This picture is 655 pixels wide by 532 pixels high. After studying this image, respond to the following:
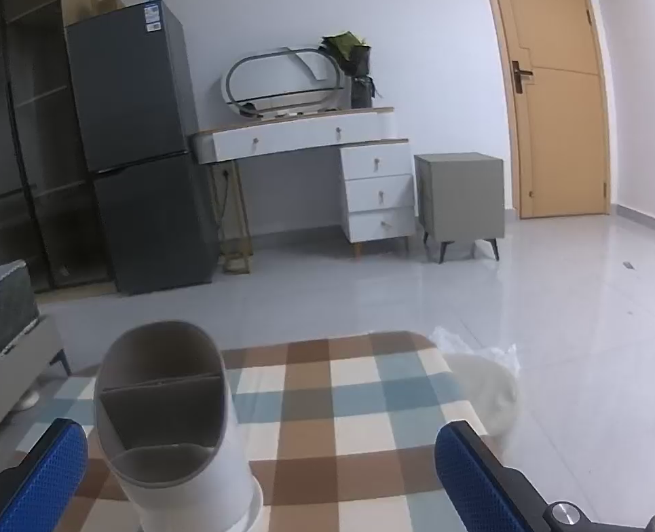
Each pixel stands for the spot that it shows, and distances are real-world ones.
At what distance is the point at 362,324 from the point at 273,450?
1.04 metres

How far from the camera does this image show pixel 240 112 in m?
2.12

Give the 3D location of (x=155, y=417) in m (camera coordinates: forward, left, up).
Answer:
(0.296, 0.135, -0.120)

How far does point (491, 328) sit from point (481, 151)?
1.49 meters

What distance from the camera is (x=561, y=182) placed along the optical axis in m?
2.54

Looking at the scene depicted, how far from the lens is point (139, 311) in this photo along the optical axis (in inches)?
67.41

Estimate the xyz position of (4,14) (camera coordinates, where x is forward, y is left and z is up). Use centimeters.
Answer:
(143.1, 162.7, 142.6)

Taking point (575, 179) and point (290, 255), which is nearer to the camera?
point (290, 255)

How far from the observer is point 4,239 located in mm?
1820

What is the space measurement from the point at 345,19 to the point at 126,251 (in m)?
1.74

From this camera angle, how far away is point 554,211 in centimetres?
259.3

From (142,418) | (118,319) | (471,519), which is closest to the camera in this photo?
(471,519)

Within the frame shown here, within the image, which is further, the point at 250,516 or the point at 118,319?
the point at 118,319

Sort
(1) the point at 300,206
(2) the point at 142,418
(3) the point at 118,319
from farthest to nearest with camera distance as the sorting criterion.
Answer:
(1) the point at 300,206 → (3) the point at 118,319 → (2) the point at 142,418

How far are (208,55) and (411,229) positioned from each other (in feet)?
4.78

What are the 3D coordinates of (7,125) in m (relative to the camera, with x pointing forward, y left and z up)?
(1.635, 1.627, 0.794)

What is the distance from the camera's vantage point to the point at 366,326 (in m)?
1.42

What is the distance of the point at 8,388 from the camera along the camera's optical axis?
0.84 meters

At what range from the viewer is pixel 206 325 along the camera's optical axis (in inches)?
60.23

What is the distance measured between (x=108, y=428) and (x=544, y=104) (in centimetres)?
290.9

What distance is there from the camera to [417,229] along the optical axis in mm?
2204

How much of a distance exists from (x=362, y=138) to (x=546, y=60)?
158.2 centimetres

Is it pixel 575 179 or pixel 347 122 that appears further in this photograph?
pixel 575 179
